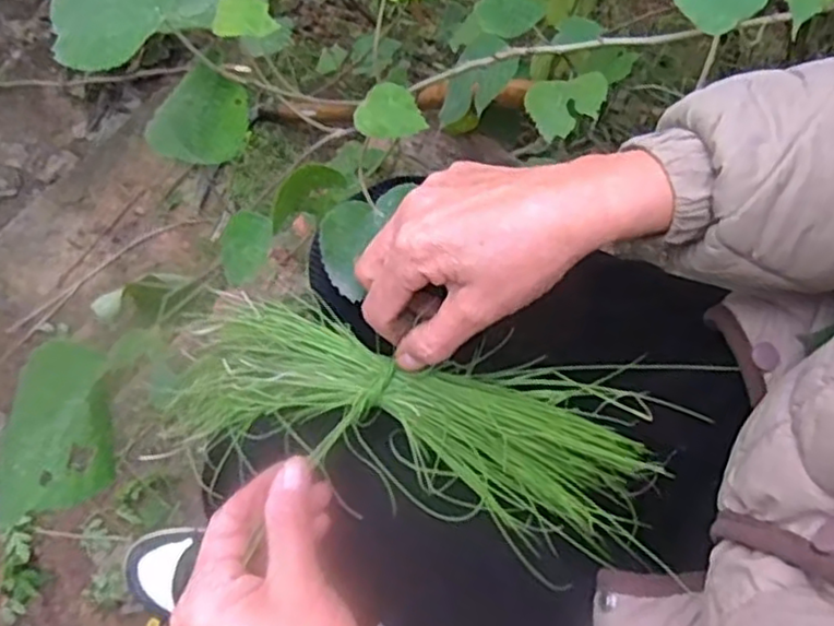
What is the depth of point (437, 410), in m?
0.348
